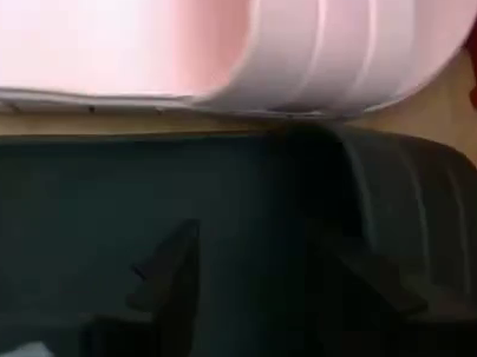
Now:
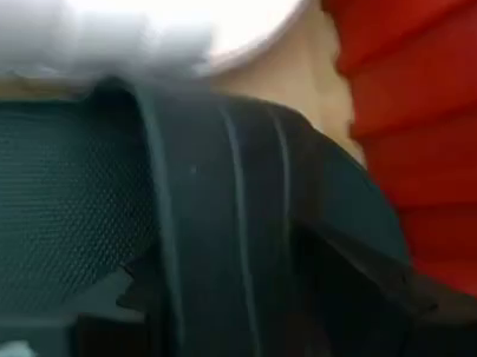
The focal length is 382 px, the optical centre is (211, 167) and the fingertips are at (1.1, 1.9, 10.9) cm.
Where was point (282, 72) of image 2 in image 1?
[429, 106]
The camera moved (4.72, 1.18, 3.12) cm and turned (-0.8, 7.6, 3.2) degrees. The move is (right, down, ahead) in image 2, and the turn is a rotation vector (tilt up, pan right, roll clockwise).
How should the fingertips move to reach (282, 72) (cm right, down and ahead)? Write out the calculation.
Same point in image 1: (429, 106)
Lens distortion: small
Without the rotation = (429, 106) rotated by (0.8, -7.6, -3.2) degrees = (363, 94)
Shift in x = 363 - 282 = 81 px
Pixels from centre = 363 - 211 = 152 px
Depth = (focal length * move right - pixels from centre * move ahead) / shift = (382 * 4.72 - 152 * 3.12) / 81 = (1803.04 - 474.24) / 81 = 1328.8 / 81 = 16.4 cm
Right of the camera = (x - centre x) * depth / focal length = (282 - 211) * 16.4 / 382 = 3.0 cm
Down from the camera = (y - centre y) * depth / focal length = (72 - 167) * 16.4 / 382 = -4.1 cm
From the fingertips = (right, down, depth) - fingertips = (3.0, -4.1, 16.4) - (1.1, 1.9, 10.9) = (1.9, -6.0, 5.5) cm
Between the fingers? no
